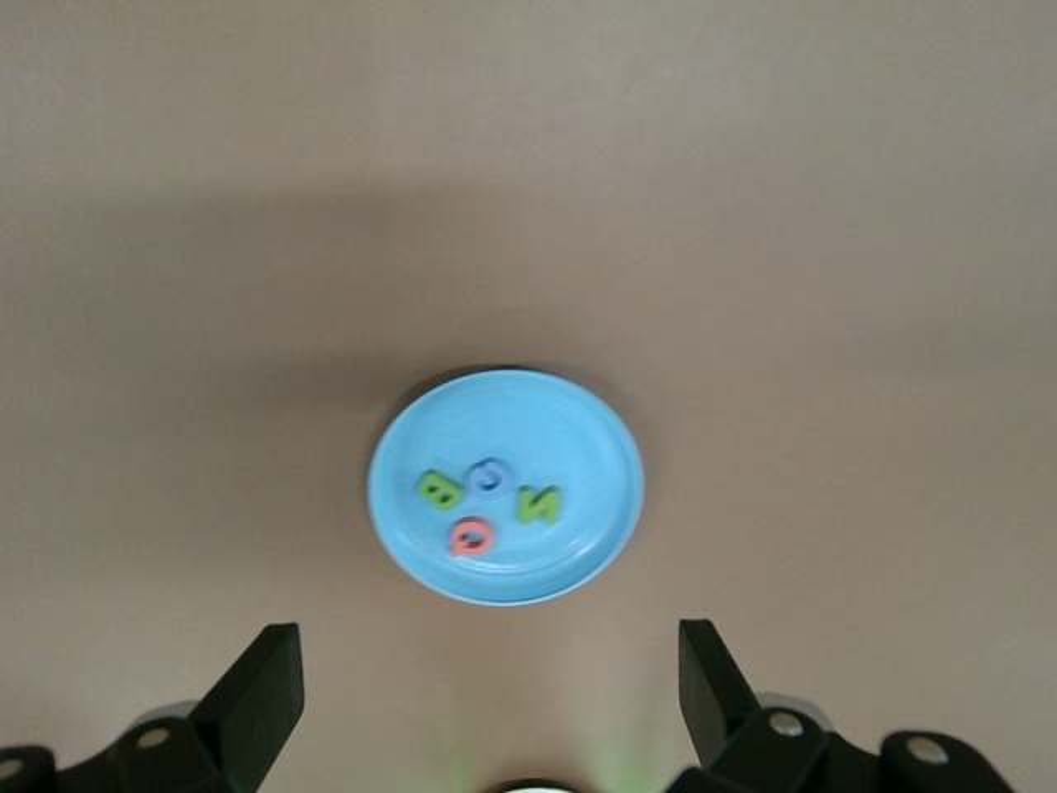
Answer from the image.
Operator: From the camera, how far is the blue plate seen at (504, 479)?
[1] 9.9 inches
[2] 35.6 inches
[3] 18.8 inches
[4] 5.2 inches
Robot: [3]
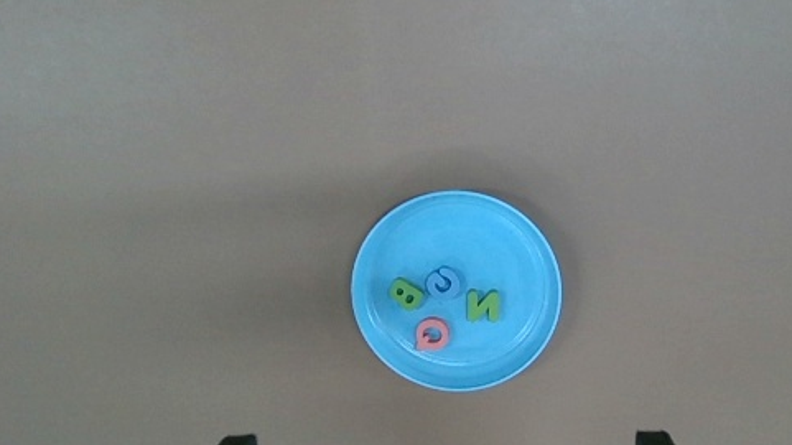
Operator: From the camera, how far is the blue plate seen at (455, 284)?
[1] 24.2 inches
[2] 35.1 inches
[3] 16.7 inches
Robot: [1]
